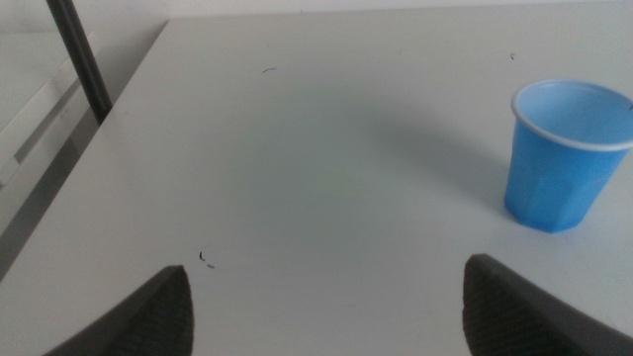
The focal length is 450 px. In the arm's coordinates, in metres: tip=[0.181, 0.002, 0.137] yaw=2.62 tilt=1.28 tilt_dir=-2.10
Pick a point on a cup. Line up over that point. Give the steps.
Cup: pixel (568, 153)
Spot straight below the gripper: below the image
Gap right in the image ≈ 0.132 m
Gap up in the image ≈ 0.118 m
Image right, in the arm's axes = (cos(yaw), sin(yaw)) = (cos(2.62), sin(2.62)) = (-0.867, 0.498)
Image up, in the arm's axes = (-sin(yaw), cos(yaw)) = (-0.498, -0.867)
Move = gap right × image right + gap up × image up = 0.132 × (-0.867, 0.498) + 0.118 × (-0.498, -0.867) = (-0.173, -0.037) m
New position = tip + move = (0.181, 0.002) + (-0.173, -0.037) = (0.008, -0.035) m
Length of the move = √((-0.173)² + (-0.037)²) = 0.177 m
Lined up already (within 0.02 m)? 0.177 ≥ 0.02, so no
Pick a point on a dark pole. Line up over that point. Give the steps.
Dark pole: pixel (80, 54)
Spot straight below the gripper: below the image
Gap right in the image ≈ -0.205 m
Gap up in the image ≈ 0.307 m
Image right, in the arm's axes = (cos(yaw), sin(yaw)) = (cos(2.62), sin(2.62)) = (-0.867, 0.498)
Image up, in the arm's axes = (-sin(yaw), cos(yaw)) = (-0.498, -0.867)
Move = gap right × image right + gap up × image up = -0.205 × (-0.867, 0.498) + 0.307 × (-0.498, -0.867) = (0.025, -0.368) m
New position = tip + move = (0.181, 0.002) + (0.025, -0.368) = (0.206, -0.366) m
Length of the move = √(0.025² + (-0.368)²) = 0.369 m
Lined up already (within 0.02 m)? 0.369 ≥ 0.02, so no
